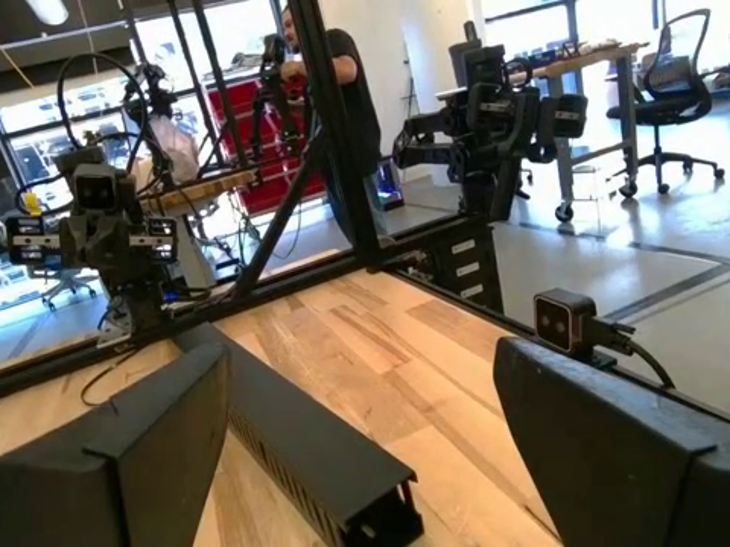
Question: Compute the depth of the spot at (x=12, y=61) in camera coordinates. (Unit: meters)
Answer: 3.190 meters

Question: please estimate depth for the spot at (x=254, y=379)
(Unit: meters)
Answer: 0.416 meters

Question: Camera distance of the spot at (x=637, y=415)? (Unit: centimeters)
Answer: 7.2 centimeters

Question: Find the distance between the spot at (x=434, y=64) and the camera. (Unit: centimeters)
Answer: 377.4 centimeters

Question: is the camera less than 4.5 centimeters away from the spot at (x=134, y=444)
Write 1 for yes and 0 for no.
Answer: 0

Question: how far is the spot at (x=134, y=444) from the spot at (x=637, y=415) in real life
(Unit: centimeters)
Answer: 6.9 centimeters

